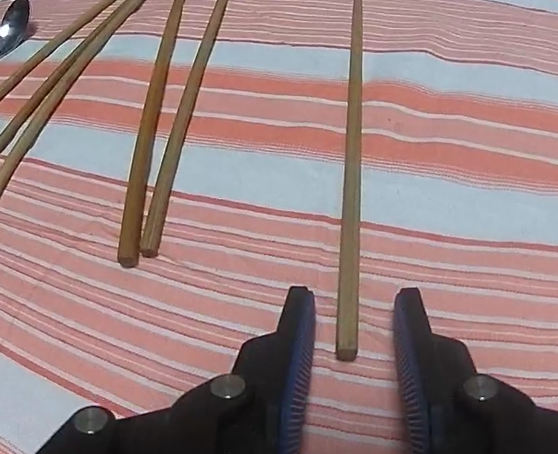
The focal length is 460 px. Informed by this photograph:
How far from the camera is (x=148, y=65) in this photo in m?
0.23

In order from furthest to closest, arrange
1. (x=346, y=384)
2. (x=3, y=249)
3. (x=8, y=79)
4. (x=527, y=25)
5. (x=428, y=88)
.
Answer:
(x=8, y=79)
(x=527, y=25)
(x=428, y=88)
(x=3, y=249)
(x=346, y=384)

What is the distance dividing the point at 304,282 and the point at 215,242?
0.03 meters

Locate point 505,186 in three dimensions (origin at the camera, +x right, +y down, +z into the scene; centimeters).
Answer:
(8.1, -1.3, 14.9)

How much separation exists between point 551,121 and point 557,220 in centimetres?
5.6

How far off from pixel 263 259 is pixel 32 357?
8.5 centimetres

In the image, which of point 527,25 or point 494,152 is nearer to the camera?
point 494,152

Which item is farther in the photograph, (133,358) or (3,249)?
(3,249)

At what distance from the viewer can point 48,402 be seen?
11.9 cm

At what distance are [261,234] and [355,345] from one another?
0.162ft

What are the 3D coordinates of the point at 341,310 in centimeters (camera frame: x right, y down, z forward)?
(1.8, 2.4, 13.0)

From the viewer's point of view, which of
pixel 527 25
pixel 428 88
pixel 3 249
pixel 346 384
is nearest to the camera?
pixel 346 384

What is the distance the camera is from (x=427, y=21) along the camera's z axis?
22.4cm

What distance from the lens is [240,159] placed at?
17.4 cm

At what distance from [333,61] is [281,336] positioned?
15.2 cm

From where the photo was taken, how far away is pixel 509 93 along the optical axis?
179 mm

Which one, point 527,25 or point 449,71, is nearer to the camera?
point 449,71

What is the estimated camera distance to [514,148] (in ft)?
0.52

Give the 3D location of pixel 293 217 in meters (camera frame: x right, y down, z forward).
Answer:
(0.005, -0.003, 0.154)

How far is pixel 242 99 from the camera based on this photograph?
197 millimetres

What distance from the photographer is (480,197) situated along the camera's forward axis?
0.485 ft

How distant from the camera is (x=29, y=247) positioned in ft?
0.52

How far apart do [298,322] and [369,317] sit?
1.18 inches
